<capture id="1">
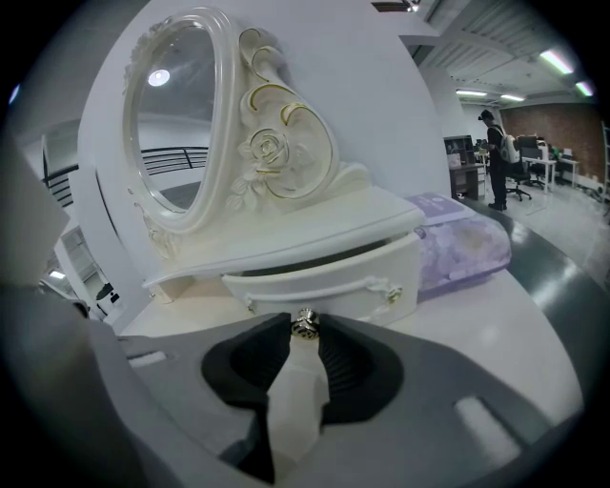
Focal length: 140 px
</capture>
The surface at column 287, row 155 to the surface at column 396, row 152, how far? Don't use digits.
One hundred sixty-seven millimetres

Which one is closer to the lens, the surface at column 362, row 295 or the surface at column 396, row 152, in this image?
The surface at column 362, row 295

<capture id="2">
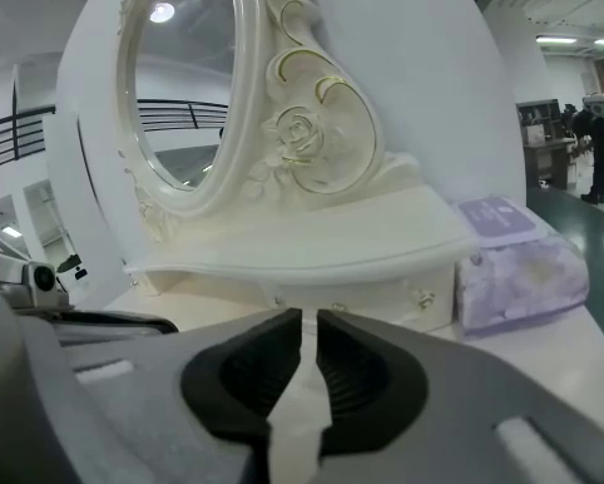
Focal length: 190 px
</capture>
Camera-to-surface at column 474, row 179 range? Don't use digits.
One hundred seventy-four millimetres

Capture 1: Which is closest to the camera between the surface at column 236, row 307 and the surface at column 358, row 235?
The surface at column 358, row 235

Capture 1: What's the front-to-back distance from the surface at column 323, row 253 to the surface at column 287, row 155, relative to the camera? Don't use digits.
Eighty millimetres

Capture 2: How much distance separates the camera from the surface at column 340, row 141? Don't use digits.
One hundred ninety millimetres

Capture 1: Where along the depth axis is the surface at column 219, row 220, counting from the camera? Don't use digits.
Two hundred seventy-three millimetres

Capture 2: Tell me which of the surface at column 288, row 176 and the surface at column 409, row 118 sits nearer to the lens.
The surface at column 409, row 118

